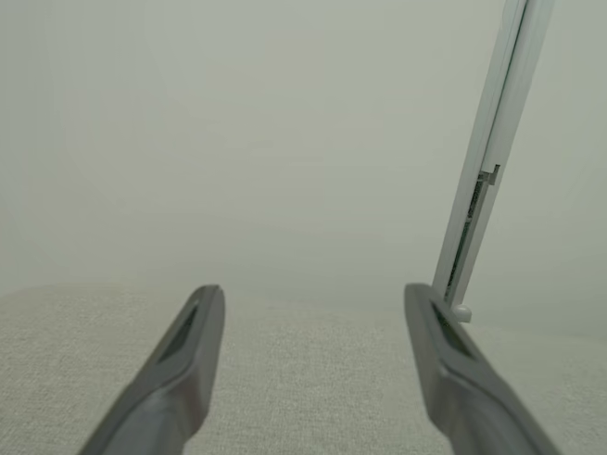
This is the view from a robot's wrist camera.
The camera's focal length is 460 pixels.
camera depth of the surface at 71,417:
29.1 centimetres
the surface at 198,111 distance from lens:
72.6 centimetres
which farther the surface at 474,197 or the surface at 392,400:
The surface at 474,197
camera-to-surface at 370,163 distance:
74.0 centimetres
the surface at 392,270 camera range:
80.1 centimetres
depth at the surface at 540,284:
80.1 centimetres
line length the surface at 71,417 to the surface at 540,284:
76.8 centimetres
